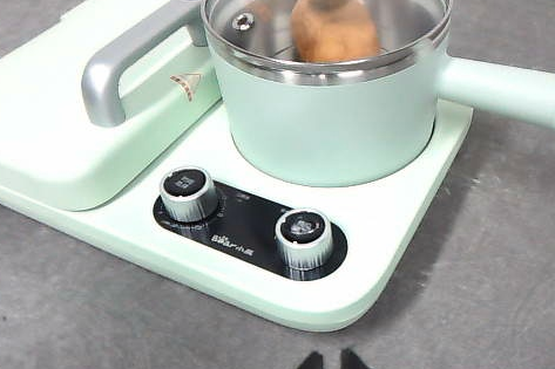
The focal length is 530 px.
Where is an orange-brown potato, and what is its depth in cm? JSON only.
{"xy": [334, 29], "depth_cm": 33.4}
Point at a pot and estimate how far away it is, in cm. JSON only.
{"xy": [334, 123], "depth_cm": 31.7}
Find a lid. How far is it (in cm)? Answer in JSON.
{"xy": [248, 6], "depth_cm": 36.8}
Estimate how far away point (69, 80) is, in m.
0.39
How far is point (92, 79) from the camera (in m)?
0.33
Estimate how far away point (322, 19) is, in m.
0.34
